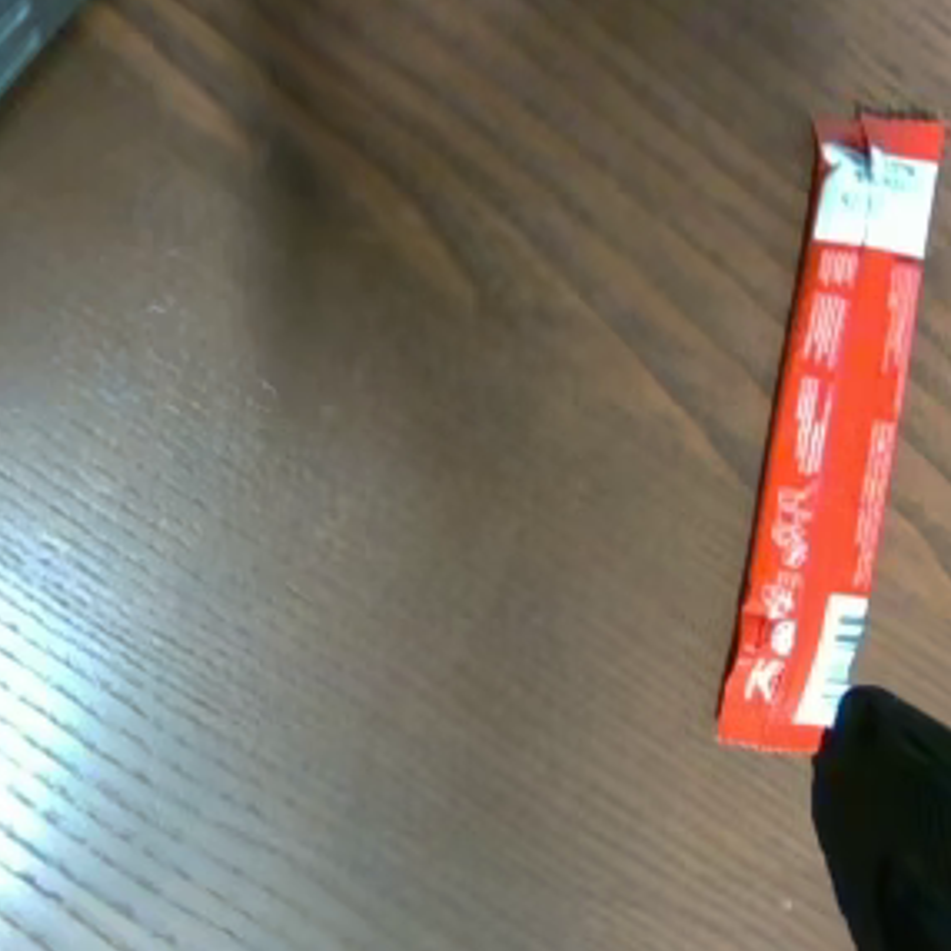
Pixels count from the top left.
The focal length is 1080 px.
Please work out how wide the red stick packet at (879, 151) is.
approx. 2.9cm
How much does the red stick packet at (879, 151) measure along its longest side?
approx. 15.7cm
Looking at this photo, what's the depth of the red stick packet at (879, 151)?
approx. 26.2cm
